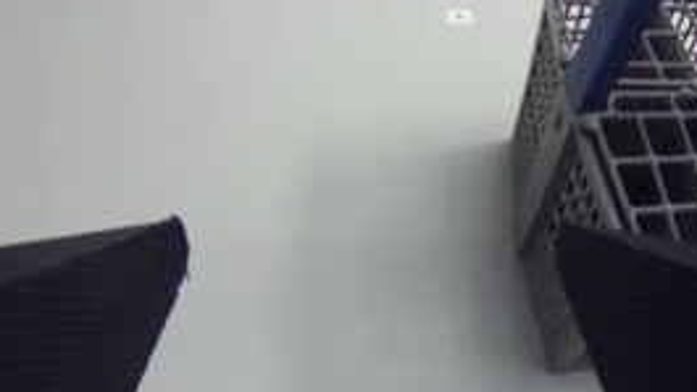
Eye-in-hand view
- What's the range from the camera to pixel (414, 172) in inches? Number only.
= 13.0
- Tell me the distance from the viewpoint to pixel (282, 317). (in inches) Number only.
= 11.4
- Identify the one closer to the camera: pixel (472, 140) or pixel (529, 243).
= pixel (529, 243)
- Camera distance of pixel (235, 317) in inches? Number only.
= 11.4
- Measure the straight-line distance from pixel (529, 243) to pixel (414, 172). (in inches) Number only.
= 3.2
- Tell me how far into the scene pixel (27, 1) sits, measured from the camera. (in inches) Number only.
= 16.9
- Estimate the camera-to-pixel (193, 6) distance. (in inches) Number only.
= 16.2
